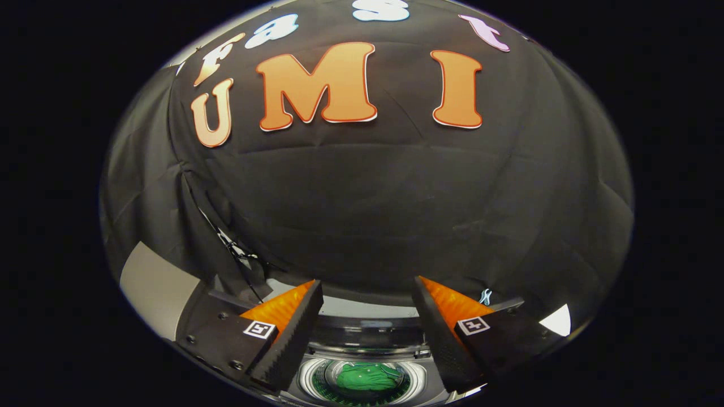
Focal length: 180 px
The z-distance from the camera to the point at (x=245, y=150) is 54.3 cm.
The distance from the camera to the point at (x=235, y=99) comes out to 41.0 cm.
Measured from the camera, the point at (x=480, y=146) is 48.0 cm away.
Seen from the camera, the point at (x=330, y=192) lies at a depth of 62.8 cm.
Along the camera's viewing axis, the point at (x=335, y=206) is 65.9 cm out.
Judging by eye, the point at (x=493, y=148) is 47.3 cm from the camera.
The camera sees the point at (x=324, y=260) at a depth of 85.4 cm.
